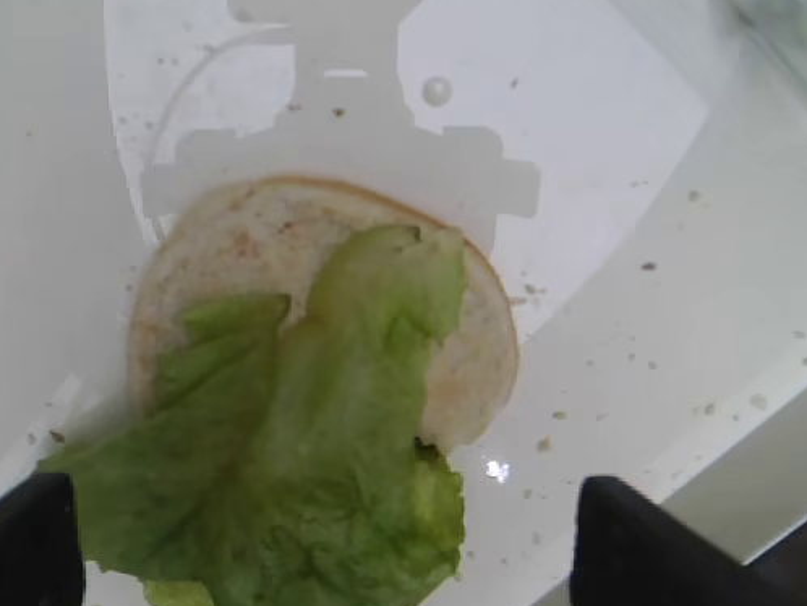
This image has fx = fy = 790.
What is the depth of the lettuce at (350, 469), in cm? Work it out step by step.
Actual size ~ 8.7 cm
Edge pixels: (185, 313), (456, 569)
Size in the image = sqrt((456 - 185)**2 + (569 - 313)**2) = 373 px
Distance from the camera = focal length * actual size / size in the image = 790 * 8.7 / 373 = 18.4 cm
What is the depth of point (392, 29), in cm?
16.3
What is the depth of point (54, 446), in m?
0.203
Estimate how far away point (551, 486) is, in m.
0.207
